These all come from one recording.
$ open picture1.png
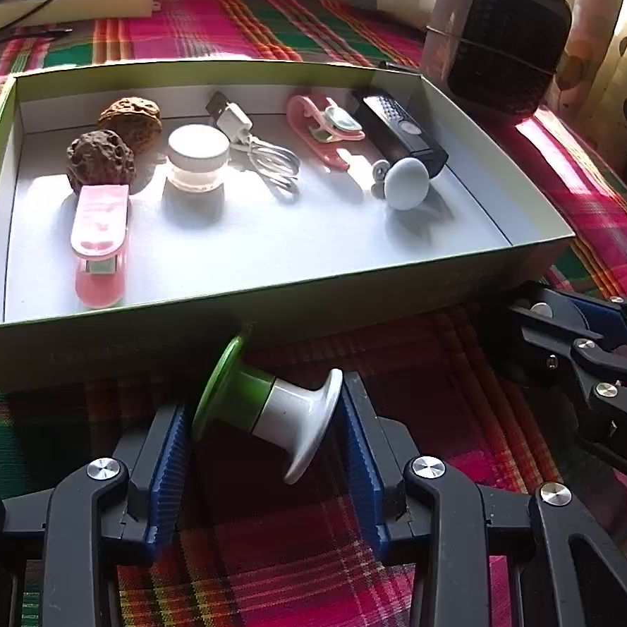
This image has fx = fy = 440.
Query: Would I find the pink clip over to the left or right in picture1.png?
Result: left
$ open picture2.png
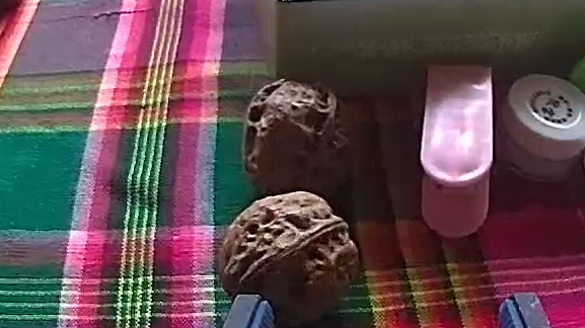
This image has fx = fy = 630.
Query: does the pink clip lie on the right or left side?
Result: right
